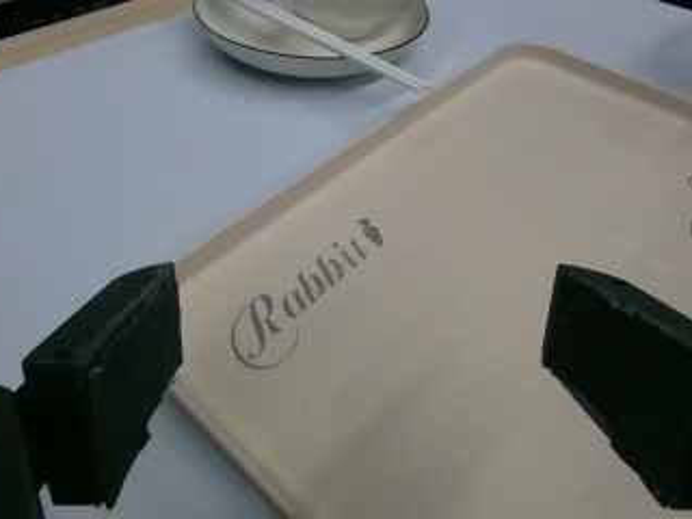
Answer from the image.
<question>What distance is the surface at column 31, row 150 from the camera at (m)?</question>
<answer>0.272</answer>
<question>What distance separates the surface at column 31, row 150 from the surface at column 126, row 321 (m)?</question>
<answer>0.265</answer>
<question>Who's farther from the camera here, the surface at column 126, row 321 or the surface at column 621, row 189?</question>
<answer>surface at column 621, row 189</answer>
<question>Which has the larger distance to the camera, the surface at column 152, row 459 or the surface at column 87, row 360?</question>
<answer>surface at column 152, row 459</answer>
